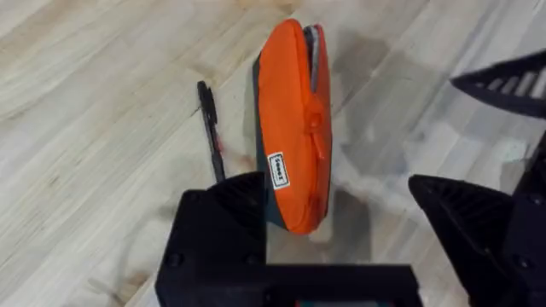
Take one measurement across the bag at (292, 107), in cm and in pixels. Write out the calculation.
Physical span: about 22.6 cm
Edge pixels: (288, 19), (298, 233)
Apparent span = sqrt((298 - 288)^2 + (233 - 19)^2) = 214 px
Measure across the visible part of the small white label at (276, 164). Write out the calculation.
Physical span: about 3.7 cm
Edge pixels: (274, 152), (281, 187)
Apparent span = sqrt((281 - 274)^2 + (187 - 152)^2) = 36 px
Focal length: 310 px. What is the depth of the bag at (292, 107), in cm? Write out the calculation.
Distance from the camera = focal length * physical span / apparent span = 310 * 22.6 / 214 = 32.7 cm
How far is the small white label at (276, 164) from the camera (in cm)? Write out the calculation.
Distance from the camera = focal length * physical span / apparent span = 310 * 3.7 / 36 = 31.9 cm
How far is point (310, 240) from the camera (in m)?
0.356
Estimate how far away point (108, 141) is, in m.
0.352
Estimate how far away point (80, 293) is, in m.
0.311
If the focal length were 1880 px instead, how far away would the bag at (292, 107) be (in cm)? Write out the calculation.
Distance from the camera = focal length * physical span / apparent span = 1880 * 22.6 / 214 = 198.5 cm
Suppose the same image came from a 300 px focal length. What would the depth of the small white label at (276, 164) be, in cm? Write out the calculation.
Distance from the camera = focal length * physical span / apparent span = 300 * 3.7 / 36 = 30.8 cm
